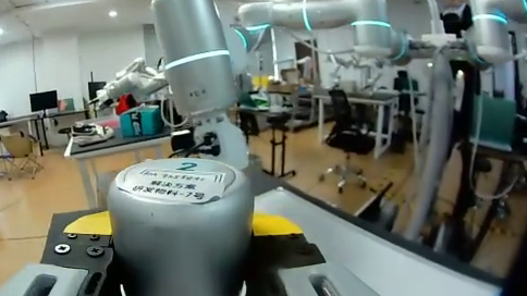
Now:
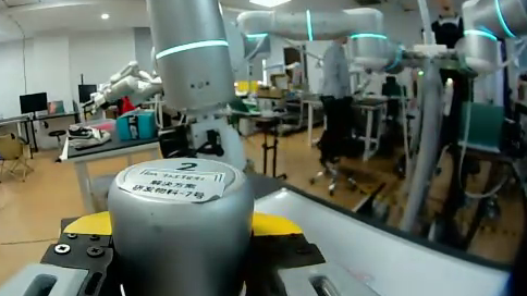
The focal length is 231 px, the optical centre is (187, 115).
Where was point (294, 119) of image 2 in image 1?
[305, 114]
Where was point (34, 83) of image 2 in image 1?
[44, 81]
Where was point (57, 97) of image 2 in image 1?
[67, 95]
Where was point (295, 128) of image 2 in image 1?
[306, 124]
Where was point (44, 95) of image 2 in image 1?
[54, 93]
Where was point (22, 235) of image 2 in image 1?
[29, 231]
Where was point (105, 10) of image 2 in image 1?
[112, 8]
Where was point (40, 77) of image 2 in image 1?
[50, 76]
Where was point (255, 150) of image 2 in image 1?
[264, 146]
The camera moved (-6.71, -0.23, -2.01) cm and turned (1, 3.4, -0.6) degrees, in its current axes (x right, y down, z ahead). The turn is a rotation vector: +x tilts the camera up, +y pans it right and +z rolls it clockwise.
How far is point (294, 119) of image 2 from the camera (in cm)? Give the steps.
Same point in image 1: (305, 114)
Lens distortion: too large to triangulate
Depth ≈ 435.3 cm
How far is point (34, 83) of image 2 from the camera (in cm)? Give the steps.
Same point in image 1: (44, 81)
Lens distortion: too large to triangulate
Depth ≈ 409.6 cm
